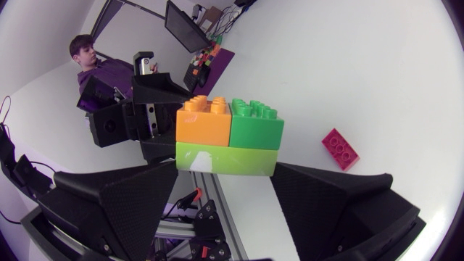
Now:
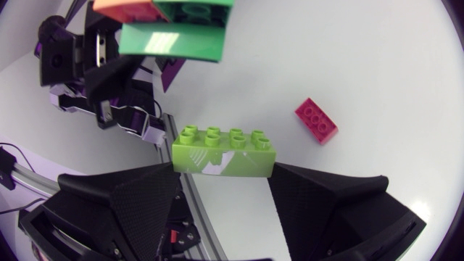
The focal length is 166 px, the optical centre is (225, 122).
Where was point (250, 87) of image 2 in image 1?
[280, 114]
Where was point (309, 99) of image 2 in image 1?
[334, 129]
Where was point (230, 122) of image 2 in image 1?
hidden
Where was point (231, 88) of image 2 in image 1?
hidden
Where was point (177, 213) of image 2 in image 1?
[210, 231]
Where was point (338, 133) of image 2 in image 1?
[361, 161]
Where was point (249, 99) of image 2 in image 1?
hidden
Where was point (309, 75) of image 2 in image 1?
[334, 104]
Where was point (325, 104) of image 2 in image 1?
[349, 133]
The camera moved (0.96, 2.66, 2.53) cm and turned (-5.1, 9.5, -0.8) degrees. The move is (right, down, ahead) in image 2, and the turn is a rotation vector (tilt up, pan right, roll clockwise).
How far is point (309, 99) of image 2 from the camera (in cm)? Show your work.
Same point in image 1: (334, 129)
Lens distortion: too large to triangulate
Estimated depth ≈ 21.6 cm
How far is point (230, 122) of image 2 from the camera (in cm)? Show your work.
Same point in image 1: hidden, so can't triangulate
Estimated depth ≈ 34.7 cm
